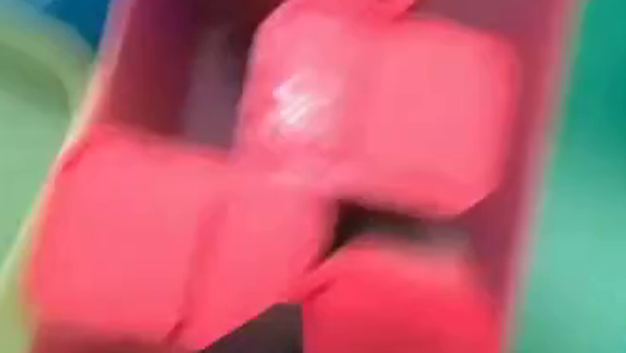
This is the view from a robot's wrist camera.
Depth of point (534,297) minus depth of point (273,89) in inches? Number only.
3.7
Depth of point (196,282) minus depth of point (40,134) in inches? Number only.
-4.3
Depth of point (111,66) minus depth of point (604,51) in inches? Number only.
-3.1
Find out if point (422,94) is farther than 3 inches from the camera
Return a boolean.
true
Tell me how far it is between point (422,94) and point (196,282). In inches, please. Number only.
2.4
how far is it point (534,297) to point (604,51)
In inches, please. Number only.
4.2
